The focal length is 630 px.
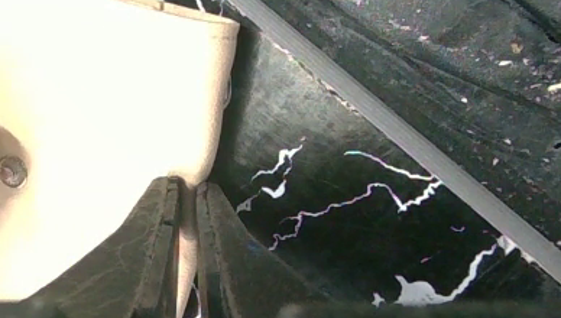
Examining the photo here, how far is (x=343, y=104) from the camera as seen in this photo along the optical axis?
0.444ft

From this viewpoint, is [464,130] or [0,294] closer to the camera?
[464,130]

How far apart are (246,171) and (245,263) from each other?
0.180ft

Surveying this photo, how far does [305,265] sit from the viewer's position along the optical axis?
147mm

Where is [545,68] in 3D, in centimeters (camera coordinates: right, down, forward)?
(5.3, -1.8, 13.2)

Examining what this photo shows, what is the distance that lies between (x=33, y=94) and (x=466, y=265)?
0.104 meters

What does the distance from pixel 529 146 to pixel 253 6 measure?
67mm

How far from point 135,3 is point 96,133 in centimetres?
3.2

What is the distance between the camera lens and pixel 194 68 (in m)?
0.133

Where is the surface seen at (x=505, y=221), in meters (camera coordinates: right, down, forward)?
(0.045, 0.012, 0.134)

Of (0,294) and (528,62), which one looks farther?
(0,294)

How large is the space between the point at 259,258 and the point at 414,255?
0.168ft

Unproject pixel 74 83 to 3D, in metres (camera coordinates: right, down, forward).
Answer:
(-0.048, -0.018, 0.141)

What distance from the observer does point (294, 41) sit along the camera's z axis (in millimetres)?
143

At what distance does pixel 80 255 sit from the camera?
15.4cm

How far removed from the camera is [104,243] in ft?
0.328

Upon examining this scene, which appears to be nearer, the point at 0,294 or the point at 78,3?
the point at 78,3

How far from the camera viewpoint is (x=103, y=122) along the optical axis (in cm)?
14.2

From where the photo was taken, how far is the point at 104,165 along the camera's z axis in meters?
0.146

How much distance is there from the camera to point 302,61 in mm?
136

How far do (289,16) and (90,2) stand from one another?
0.047m
